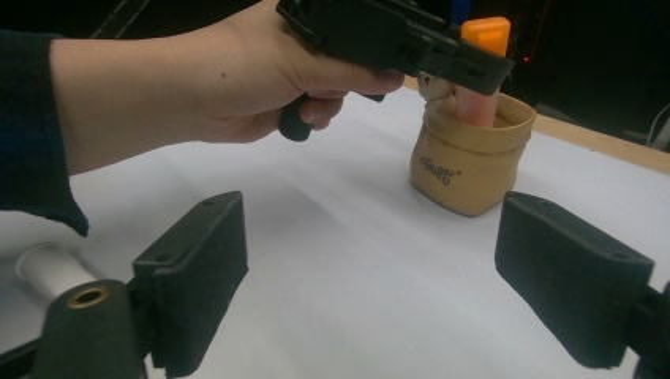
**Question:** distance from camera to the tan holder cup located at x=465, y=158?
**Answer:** Close to 24.3 centimeters.

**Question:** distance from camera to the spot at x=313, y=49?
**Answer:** Close to 18.1 centimeters.

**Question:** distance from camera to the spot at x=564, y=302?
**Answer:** Close to 7.5 centimeters.

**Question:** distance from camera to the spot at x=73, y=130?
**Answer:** Close to 16.5 centimeters.

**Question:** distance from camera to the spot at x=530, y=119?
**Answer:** Close to 23.3 centimeters.

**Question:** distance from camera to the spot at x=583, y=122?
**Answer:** Close to 159.7 centimeters.

